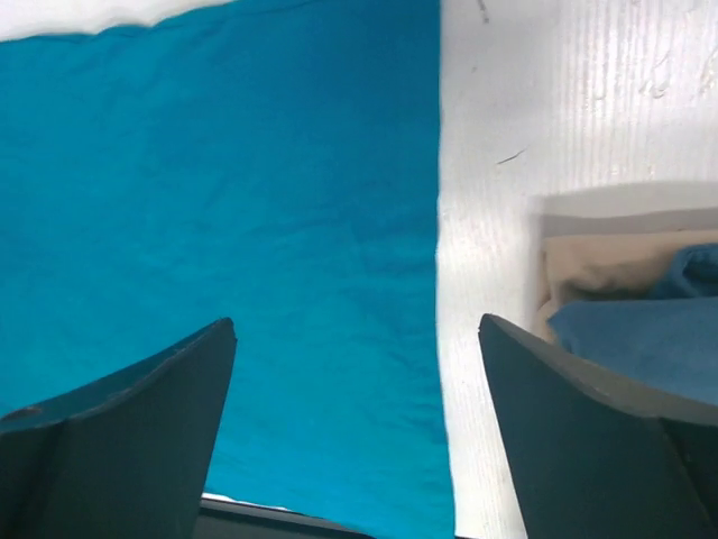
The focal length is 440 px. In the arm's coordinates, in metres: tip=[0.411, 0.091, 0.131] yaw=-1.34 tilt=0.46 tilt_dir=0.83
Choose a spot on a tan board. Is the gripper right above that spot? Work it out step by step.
Tan board: at (607, 263)
Spot straight below the gripper: (413, 211)
Gap right in the image ~ 0.096 m
Gap up in the image ~ -0.006 m
Image right, in the arm's axes = (cos(yaw), sin(yaw)) = (cos(-1.34), sin(-1.34)) = (0.229, -0.973)
Image up, in the arm's axes = (-sin(yaw), cos(yaw)) = (0.973, 0.229)
Move = gap right * image right + gap up * image up = 0.096 * (0.229, -0.973) + (-0.006) * (0.973, 0.229) = (0.016, -0.095) m
New position = tip + move = (0.411, 0.091) + (0.016, -0.095) = (0.427, -0.004) m
Length of the move = sqrt(0.016**2 + (-0.095)**2) = 0.096 m
Lined up (within 0.02 m)? 0.096 >= 0.02, so no
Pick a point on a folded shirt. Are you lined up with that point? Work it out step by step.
Folded shirt: at (641, 337)
Spot straight below the gripper: (413, 211)
Gap right in the image ~ 0.106 m
Gap up in the image ~ -0.022 m
Image right, in the arm's axes = (cos(yaw), sin(yaw)) = (cos(-1.34), sin(-1.34)) = (0.229, -0.973)
Image up, in the arm's axes = (-sin(yaw), cos(yaw)) = (0.973, 0.229)
Move = gap right * image right + gap up * image up = 0.106 * (0.229, -0.973) + (-0.022) * (0.973, 0.229) = (0.003, -0.108) m
New position = tip + move = (0.411, 0.091) + (0.003, -0.108) = (0.414, -0.017) m
Length of the move = sqrt(0.003**2 + (-0.108)**2) = 0.108 m
Lined up (within 0.02 m)? 0.108 >= 0.02, so no
